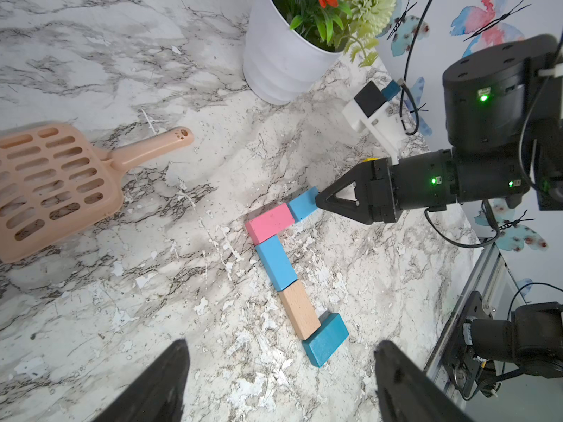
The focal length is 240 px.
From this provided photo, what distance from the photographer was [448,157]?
0.738ft

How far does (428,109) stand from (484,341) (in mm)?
528

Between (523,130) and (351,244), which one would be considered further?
(351,244)

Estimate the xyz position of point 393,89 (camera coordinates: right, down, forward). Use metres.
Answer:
(0.120, -0.122, 0.256)

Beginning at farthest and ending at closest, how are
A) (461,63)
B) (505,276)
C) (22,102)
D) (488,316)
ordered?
(505,276) > (488,316) > (22,102) > (461,63)

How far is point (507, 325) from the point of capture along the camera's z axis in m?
0.388

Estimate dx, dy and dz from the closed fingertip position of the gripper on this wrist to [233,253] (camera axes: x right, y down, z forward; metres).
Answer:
(-0.056, -0.005, 0.183)

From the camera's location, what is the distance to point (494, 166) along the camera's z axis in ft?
0.654

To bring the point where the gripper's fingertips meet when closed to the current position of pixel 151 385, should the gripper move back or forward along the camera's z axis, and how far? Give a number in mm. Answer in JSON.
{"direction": "back", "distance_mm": 26}

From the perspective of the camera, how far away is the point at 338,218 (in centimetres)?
37.6

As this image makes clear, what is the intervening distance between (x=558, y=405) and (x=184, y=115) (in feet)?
3.202

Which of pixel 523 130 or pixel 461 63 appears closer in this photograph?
pixel 523 130

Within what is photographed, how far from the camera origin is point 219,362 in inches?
9.37

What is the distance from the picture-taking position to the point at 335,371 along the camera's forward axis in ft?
0.976

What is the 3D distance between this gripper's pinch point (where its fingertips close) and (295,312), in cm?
19.4

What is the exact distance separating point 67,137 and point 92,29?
15.0cm

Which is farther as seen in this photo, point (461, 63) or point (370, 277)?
point (370, 277)

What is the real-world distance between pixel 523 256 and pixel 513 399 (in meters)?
0.325

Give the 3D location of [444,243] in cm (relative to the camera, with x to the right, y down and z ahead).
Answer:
(35.0, 6.5, 51.0)

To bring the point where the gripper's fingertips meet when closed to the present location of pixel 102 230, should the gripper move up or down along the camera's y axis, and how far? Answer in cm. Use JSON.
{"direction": "up", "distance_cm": 3.5}

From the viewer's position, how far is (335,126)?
1.445 ft

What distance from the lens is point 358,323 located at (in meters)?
0.335

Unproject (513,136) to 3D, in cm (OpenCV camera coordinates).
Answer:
(17.5, -5.3, 18.0)

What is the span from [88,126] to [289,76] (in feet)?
0.777

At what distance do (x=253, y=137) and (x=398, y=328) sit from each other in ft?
1.159

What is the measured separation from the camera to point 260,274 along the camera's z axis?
0.286 m

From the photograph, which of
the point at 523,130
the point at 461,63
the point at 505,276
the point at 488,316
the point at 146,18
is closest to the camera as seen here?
the point at 523,130
